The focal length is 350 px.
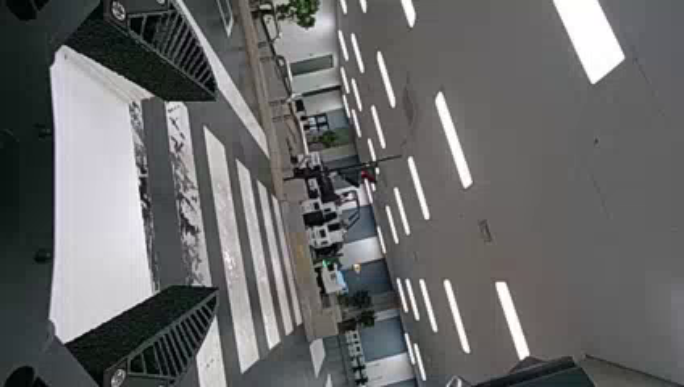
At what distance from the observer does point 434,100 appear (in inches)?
188.73

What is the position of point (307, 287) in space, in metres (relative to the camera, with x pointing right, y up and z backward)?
(-0.786, -1.873, -6.836)

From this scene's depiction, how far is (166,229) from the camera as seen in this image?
86.20 inches

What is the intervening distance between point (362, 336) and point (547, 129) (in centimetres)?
1213.2

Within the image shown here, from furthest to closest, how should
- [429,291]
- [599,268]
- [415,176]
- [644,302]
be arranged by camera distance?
1. [429,291]
2. [415,176]
3. [599,268]
4. [644,302]

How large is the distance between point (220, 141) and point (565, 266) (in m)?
3.44

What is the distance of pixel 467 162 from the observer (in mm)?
4229

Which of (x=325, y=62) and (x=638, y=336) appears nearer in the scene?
(x=638, y=336)

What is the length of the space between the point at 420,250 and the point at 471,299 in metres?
2.79

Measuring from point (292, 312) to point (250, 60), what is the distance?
501.9 cm

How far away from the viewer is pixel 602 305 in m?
2.41

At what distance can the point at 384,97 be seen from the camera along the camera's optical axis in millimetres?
8229

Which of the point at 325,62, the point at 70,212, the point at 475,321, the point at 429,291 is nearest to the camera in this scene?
the point at 70,212

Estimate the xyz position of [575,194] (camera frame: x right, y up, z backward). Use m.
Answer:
(1.591, -0.016, -2.432)

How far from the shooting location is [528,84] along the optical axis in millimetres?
2695

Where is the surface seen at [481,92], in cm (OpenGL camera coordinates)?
(133.8, 99.4, -348.9)

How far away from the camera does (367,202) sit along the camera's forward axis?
523.97 inches

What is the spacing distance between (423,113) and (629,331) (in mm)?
3955

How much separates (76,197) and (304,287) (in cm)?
655.8

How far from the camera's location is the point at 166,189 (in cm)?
231.5

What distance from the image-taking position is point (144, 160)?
6.892 ft

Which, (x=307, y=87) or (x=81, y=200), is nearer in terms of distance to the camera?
(x=81, y=200)

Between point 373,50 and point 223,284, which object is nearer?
point 223,284
